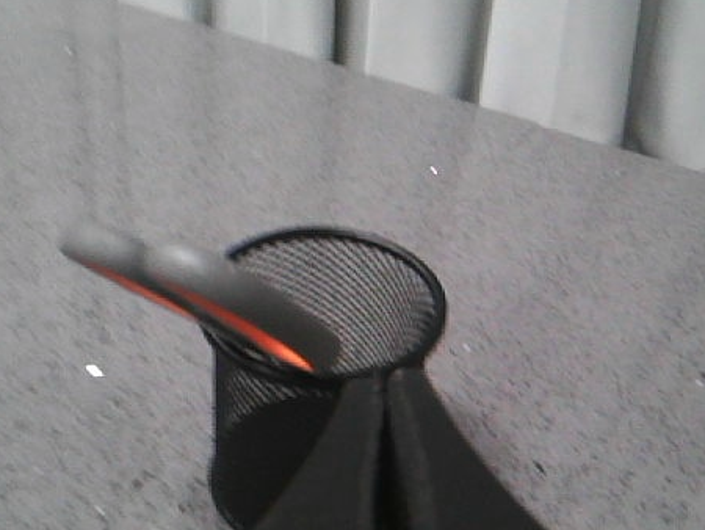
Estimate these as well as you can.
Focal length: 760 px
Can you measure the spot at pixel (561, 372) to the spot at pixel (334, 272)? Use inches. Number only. 6.0
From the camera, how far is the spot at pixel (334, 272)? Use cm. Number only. 32.3
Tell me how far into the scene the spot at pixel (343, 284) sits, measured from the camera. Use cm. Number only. 32.4
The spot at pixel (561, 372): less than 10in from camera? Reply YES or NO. NO
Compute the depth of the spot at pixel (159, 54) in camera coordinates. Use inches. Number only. 27.9
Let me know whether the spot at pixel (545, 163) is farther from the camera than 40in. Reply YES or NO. NO
